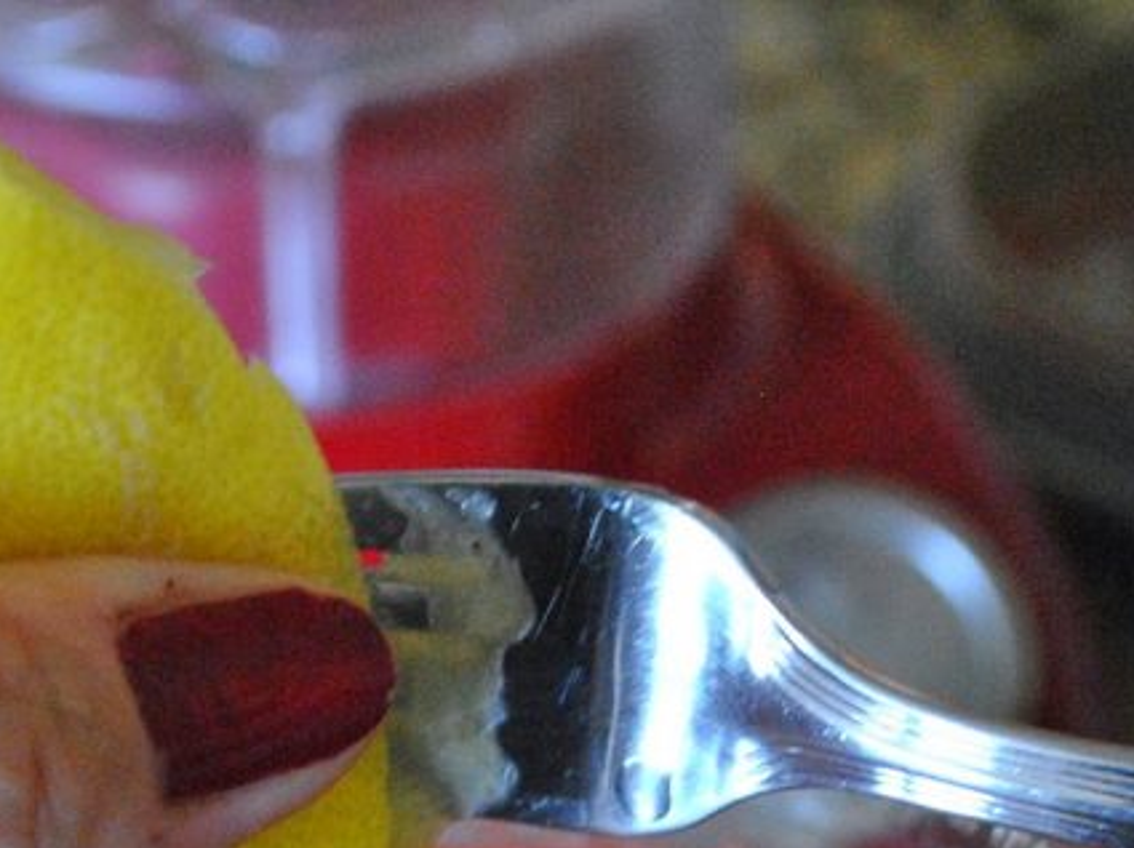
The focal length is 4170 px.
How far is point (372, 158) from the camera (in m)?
0.455
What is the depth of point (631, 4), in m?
0.474
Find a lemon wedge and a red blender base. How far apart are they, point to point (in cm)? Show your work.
Lemon wedge: pixel (57, 457), depth ≈ 27.6 cm
Red blender base: pixel (753, 420), depth ≈ 47.8 cm
Difference across the image ≈ 7.5 cm
Depth difference = 47.8 - 27.6 = 20.2 cm
Distance = √(difference across the image² + depth difference²) = √(7.5² + 20.2²) = 21.5 cm
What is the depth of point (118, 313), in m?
0.276
